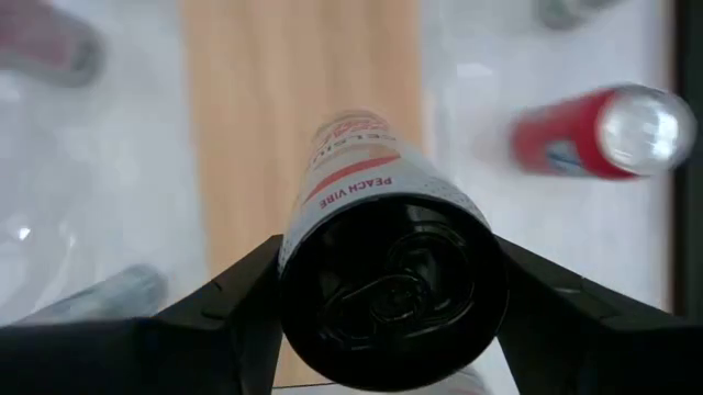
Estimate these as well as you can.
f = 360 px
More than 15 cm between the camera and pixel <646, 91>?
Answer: yes
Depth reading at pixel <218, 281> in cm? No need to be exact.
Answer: 7
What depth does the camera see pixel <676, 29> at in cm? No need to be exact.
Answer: 34
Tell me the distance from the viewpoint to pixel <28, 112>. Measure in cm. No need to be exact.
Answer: 35
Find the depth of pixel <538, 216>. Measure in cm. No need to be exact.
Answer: 35
